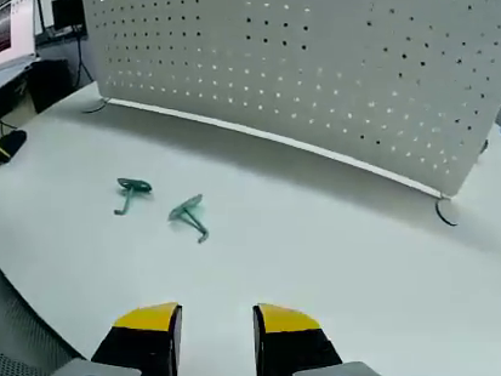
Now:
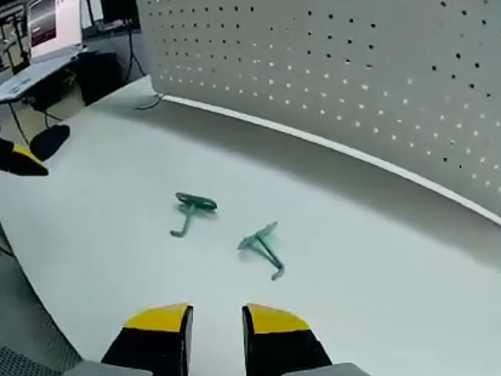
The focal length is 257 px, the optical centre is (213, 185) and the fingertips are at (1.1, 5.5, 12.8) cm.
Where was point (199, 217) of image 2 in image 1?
[137, 198]
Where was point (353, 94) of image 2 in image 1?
[288, 89]
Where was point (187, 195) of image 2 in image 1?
[127, 180]
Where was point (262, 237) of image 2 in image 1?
[189, 208]
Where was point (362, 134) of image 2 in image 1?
[297, 124]
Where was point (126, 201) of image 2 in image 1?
[77, 190]
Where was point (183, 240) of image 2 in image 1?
[123, 217]
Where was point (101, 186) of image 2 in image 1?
[56, 179]
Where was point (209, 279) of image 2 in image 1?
[145, 247]
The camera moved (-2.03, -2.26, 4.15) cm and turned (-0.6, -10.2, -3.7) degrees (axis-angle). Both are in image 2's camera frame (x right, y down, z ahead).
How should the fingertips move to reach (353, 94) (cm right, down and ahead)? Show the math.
Same point in image 1: (288, 89)
Lens distortion: too large to triangulate
Depth ~ 26.5 cm
Right of the camera ~ 17.1 cm
Down from the camera ~ -11.1 cm
Offset = (right, down, depth) - fingertips = (17.1, -11.1, 26.5) - (1.1, 5.5, 12.8) = (16.0, -16.6, 13.7) cm
If I closed now, would that point be between the fingertips? no
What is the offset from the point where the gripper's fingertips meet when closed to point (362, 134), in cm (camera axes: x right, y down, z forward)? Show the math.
Same point in image 1: (297, 124)
Lens distortion: too large to triangulate
Depth ~ 28.7 cm
Right of the camera ~ 19.2 cm
Down from the camera ~ -6.6 cm
Offset = (right, down, depth) - fingertips = (19.2, -6.6, 28.7) - (1.1, 5.5, 12.8) = (18.1, -12.1, 15.9) cm
If I closed now, would that point be between the fingertips? no
